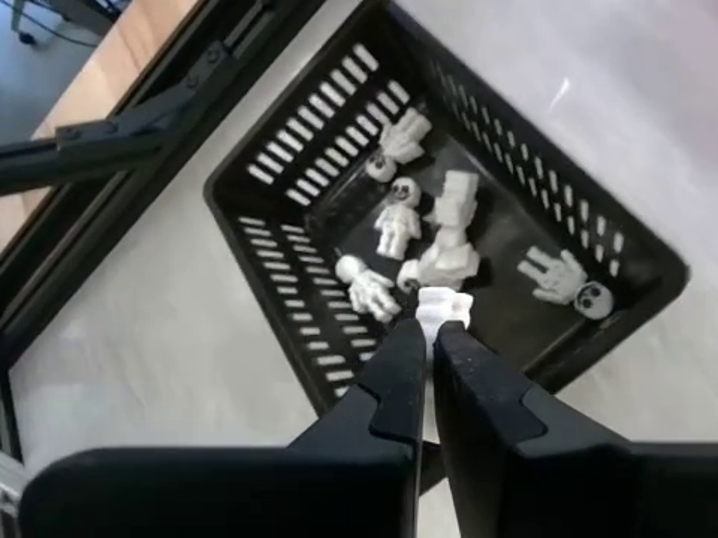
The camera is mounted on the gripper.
- pixel of the white skeleton trinket: (442, 307)
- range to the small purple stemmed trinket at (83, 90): Not in this picture
